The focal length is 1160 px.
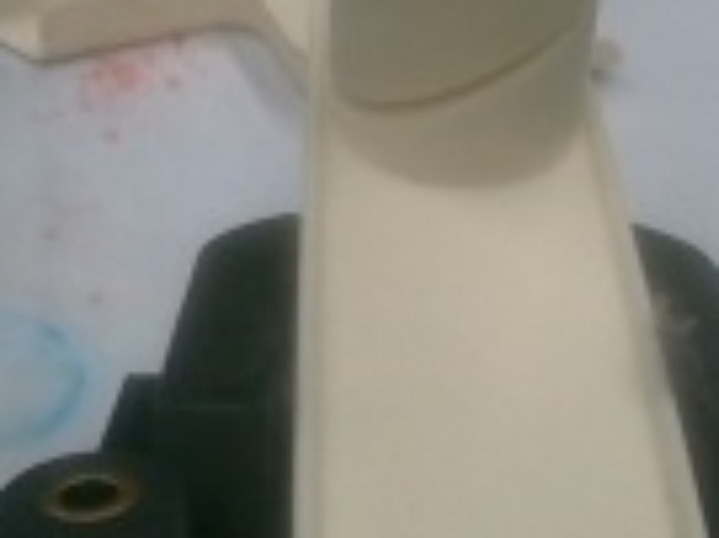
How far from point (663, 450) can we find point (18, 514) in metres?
0.044

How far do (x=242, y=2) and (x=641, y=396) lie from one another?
1.049 ft

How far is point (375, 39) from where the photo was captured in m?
0.097

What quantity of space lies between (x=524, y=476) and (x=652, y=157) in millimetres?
285

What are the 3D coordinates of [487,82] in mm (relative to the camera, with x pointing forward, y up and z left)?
(98, 16, -11)

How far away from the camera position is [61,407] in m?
0.272

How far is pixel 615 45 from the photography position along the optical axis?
39.0 centimetres

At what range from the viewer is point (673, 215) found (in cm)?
33.2

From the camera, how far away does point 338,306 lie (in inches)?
3.61

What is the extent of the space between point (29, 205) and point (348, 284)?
249 mm

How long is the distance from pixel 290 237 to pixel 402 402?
2.8 cm

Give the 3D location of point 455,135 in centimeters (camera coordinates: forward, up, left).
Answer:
(10.2, 1.2, -0.8)

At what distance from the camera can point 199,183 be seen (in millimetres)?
334

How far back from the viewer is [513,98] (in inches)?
3.93

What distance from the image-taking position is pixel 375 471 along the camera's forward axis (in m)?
0.082

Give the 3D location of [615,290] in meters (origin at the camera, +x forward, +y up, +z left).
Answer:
(0.092, -0.002, -0.020)

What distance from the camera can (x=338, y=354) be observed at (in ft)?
0.292
